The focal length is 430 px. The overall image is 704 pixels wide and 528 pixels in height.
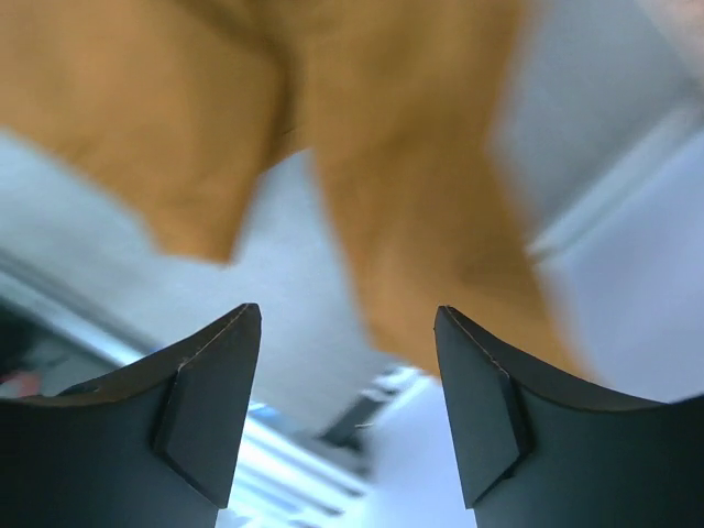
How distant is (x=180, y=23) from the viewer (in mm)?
207

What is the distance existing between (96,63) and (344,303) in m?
0.197

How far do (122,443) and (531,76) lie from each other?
268 mm

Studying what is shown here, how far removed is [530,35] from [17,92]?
27.7cm

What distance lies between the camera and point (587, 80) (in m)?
0.252

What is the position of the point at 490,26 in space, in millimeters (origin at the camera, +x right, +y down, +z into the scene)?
(72, -126, 227)

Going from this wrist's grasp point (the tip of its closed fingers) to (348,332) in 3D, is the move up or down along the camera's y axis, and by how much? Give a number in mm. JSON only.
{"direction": "down", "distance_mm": 32}

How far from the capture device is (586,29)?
24.0 centimetres

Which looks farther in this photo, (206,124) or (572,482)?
(206,124)

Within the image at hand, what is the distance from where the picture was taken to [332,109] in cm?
23.8

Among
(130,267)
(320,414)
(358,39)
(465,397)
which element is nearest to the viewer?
(465,397)

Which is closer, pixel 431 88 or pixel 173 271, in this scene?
pixel 431 88

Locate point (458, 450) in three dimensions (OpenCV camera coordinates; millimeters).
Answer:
(29, 52, 118)

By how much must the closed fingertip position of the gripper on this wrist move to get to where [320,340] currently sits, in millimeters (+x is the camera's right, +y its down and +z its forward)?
(-21, 37, 161)

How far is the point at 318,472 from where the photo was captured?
366mm

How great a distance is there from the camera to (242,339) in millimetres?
125

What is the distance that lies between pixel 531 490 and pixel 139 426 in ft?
0.212

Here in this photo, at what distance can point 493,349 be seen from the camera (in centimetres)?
10.1

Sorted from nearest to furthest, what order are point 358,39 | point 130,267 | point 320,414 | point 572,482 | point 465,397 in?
1. point 572,482
2. point 465,397
3. point 358,39
4. point 130,267
5. point 320,414

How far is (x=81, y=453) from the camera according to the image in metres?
0.054

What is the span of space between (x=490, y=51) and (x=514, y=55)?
0.019 meters

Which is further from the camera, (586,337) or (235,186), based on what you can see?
(586,337)

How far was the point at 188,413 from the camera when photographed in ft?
0.280

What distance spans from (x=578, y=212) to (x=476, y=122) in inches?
4.87

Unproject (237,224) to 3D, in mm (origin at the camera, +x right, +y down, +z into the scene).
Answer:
(-69, -23, 256)

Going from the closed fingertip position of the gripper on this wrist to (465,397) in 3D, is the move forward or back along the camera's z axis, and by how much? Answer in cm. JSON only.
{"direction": "back", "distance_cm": 3.9}

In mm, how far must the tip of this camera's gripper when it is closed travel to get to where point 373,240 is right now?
123
